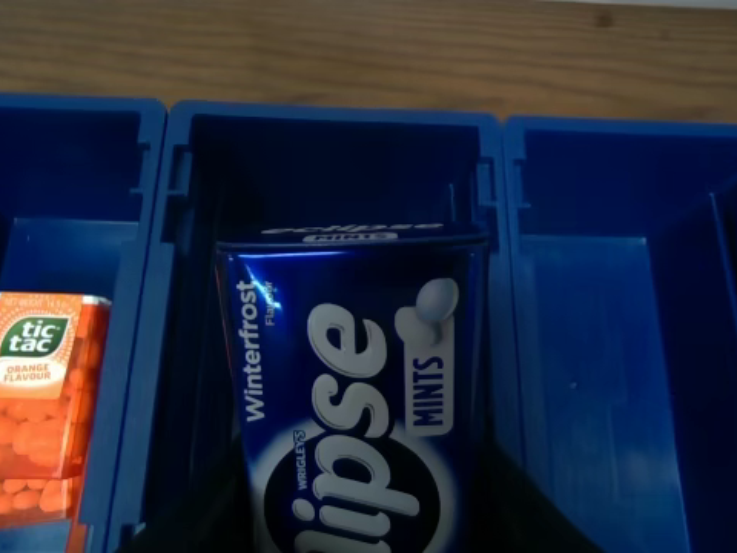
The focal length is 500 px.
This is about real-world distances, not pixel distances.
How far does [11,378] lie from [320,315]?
0.509 feet

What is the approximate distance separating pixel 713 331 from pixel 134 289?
0.652ft

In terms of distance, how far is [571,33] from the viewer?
270mm

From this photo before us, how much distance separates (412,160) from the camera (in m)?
0.168

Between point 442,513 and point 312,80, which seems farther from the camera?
point 312,80

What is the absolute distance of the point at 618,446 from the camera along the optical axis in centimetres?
20.4

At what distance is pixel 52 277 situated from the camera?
20.8 cm

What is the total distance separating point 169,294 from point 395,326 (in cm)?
8.5

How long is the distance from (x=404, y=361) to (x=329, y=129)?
0.101 metres

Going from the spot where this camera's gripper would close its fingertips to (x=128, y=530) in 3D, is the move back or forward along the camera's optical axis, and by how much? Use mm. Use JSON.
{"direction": "forward", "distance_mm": 20}

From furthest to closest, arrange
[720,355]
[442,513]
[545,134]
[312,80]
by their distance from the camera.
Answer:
[312,80]
[720,355]
[545,134]
[442,513]

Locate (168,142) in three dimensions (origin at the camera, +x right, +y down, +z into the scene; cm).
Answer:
(-5.7, -3.8, 14.4)

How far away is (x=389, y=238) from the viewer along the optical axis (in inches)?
2.73

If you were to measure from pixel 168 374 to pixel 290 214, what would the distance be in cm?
8.9

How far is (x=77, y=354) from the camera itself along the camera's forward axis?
0.578 feet

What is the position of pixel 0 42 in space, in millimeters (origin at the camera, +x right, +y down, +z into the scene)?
(-182, -116, 251)

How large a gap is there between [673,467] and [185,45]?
296 millimetres

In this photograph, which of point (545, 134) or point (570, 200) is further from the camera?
point (570, 200)

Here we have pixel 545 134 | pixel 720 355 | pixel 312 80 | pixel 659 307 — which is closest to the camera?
pixel 545 134

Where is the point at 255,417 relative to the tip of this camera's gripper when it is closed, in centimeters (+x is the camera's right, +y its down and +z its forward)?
(-1.8, -1.1, -2.6)

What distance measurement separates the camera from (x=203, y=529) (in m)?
0.061

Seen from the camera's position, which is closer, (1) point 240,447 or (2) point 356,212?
(1) point 240,447

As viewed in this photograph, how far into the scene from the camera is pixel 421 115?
0.496ft

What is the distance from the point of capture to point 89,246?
213 mm

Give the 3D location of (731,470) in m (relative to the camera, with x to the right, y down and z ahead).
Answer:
(0.129, 0.069, 0.174)

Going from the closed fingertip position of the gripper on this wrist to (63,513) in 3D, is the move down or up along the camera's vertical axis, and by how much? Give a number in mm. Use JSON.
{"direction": "down", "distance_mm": 52}

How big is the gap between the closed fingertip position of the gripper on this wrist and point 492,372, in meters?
0.044
